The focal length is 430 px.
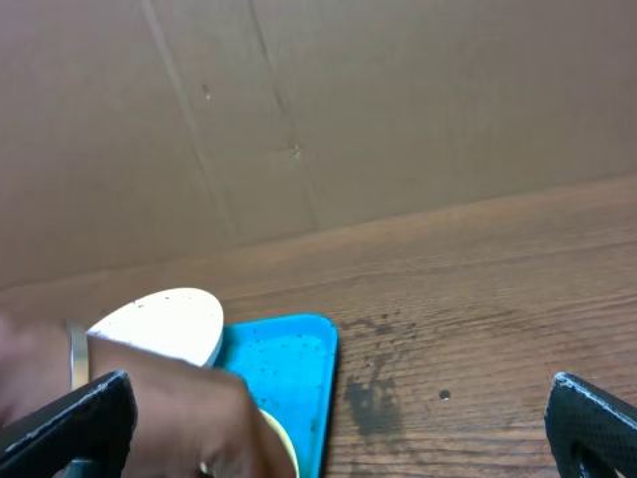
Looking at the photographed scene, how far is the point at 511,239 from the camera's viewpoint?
0.47 metres

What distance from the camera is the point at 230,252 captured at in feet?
2.16

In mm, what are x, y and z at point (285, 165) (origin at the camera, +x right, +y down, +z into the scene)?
(-45, -104, 609)

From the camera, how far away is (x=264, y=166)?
0.62 m

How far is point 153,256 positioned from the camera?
2.399 feet

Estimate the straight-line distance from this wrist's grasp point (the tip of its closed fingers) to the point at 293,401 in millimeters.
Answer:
272

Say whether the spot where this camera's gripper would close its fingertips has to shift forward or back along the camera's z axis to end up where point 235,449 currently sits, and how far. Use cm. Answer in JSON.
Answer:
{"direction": "forward", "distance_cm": 12.0}

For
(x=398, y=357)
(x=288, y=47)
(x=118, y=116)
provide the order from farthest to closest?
(x=118, y=116)
(x=288, y=47)
(x=398, y=357)

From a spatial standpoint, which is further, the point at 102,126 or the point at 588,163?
the point at 102,126

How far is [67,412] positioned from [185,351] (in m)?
0.39

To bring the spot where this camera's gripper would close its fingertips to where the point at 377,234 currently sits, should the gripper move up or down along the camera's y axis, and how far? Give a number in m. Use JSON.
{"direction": "up", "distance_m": 0.041}

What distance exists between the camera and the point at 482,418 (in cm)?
28.5

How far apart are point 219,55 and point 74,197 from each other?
348mm

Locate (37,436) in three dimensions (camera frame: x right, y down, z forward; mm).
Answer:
(-43, 30, 68)

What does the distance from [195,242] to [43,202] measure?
26.8 centimetres

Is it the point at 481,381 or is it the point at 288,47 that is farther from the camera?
the point at 288,47

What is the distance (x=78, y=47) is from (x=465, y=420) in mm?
647

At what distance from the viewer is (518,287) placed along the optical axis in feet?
1.29

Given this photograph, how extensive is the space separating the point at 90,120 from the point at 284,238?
330 millimetres

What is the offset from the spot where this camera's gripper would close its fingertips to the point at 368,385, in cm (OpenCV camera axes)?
(3.6, 8.2, 24.7)

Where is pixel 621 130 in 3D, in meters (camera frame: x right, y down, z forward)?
(0.366, -0.130, 0.497)

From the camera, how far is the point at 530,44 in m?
0.48

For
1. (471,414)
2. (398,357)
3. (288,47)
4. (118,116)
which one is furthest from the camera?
(118,116)

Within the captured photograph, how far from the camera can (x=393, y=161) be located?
0.57m

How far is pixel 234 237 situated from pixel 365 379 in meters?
0.39

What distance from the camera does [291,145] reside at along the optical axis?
0.59 m

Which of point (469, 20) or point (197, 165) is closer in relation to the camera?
point (469, 20)
